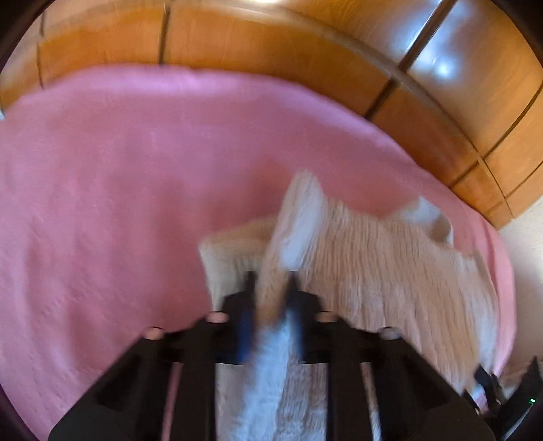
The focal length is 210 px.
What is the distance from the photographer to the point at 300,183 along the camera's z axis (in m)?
0.15

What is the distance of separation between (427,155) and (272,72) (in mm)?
388

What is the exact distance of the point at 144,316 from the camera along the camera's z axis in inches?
3.73

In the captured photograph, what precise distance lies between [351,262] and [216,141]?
0.493 ft

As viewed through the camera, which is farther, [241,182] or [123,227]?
[241,182]

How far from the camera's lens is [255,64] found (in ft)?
0.83

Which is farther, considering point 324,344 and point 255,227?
point 255,227

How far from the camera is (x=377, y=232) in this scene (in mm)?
154

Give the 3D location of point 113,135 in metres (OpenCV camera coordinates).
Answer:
(-0.150, -0.084, 0.140)

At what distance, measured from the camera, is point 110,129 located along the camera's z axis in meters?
0.14

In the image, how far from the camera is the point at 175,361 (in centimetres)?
6.7

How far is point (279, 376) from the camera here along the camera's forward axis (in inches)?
3.29

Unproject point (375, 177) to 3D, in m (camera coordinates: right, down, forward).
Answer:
(0.128, -0.062, 0.239)

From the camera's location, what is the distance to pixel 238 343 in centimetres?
7.1

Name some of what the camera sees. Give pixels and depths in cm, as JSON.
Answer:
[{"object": "pink bedspread", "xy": [102, 187], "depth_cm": 11.8}, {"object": "sweater", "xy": [373, 258], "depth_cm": 13.8}]

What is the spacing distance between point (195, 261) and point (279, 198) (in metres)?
0.08

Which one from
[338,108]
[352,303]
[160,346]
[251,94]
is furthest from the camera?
[338,108]

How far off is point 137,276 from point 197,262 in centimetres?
4.0
